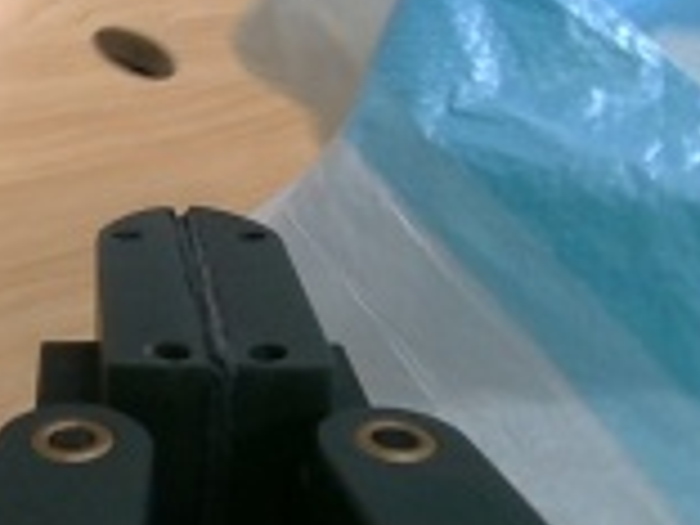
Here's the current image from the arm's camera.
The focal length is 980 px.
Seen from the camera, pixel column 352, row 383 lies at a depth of 9.9 cm.
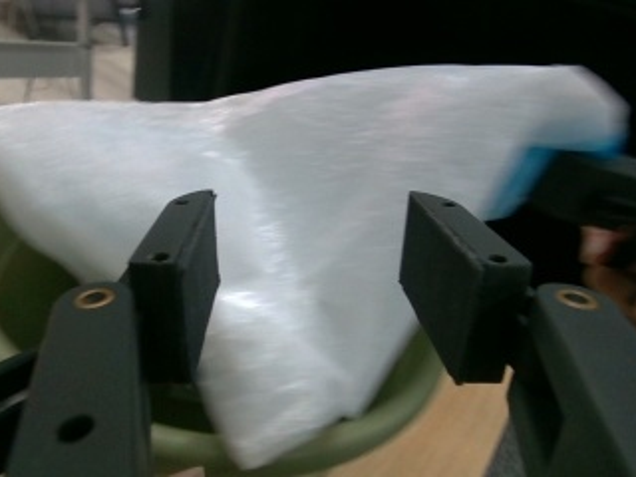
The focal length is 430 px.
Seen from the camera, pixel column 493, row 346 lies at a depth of 8.6 cm.
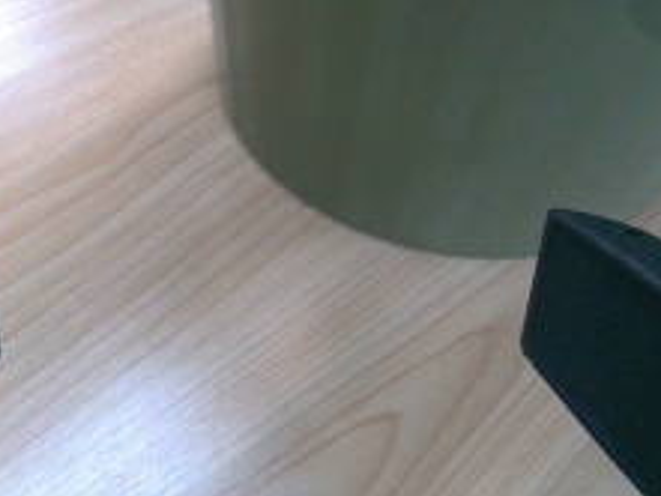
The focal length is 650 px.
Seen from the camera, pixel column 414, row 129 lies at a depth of 16.3 cm.
